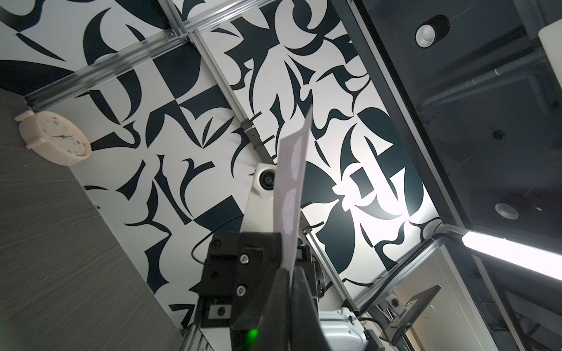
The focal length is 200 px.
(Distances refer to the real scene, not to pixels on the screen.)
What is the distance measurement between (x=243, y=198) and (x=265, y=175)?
1.518 feet

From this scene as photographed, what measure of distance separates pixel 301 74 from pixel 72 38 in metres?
0.60

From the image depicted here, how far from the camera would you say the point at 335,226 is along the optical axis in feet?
2.25

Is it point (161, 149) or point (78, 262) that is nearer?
point (78, 262)

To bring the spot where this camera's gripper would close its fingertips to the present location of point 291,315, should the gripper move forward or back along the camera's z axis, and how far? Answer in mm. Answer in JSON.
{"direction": "back", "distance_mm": 28}

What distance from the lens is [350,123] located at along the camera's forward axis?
69.7 centimetres

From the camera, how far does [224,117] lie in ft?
2.08

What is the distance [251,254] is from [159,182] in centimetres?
57.5

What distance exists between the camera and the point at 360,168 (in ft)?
2.30

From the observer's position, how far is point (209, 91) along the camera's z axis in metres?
0.63

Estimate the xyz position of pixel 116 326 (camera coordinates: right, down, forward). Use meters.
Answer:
(-0.344, 0.300, 0.397)

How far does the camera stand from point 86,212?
18.59 inches

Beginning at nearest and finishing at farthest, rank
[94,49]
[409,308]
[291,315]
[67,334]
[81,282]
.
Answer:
[291,315], [67,334], [81,282], [94,49], [409,308]

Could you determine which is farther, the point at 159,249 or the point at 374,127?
the point at 374,127

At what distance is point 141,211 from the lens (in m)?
0.59

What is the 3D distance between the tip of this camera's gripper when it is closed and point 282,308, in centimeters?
2.7

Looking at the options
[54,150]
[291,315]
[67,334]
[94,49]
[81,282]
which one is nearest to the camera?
[291,315]

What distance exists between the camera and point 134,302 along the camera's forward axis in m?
0.46

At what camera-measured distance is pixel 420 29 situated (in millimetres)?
1391

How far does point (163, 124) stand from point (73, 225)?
1.029 feet

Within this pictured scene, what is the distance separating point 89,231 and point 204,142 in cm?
33.8

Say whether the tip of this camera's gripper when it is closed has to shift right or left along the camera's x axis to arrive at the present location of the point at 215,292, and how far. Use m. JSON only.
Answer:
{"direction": "left", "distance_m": 0.055}

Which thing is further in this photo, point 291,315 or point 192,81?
point 192,81

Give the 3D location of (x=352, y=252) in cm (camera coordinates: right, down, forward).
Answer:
(23.4, 27.8, 69.2)

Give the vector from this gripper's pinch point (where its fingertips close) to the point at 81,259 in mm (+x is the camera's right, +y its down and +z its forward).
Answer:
(-422, 124, 307)

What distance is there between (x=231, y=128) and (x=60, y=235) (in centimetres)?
44.3

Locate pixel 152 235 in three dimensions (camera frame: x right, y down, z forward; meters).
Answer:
(-0.406, 0.189, 0.596)
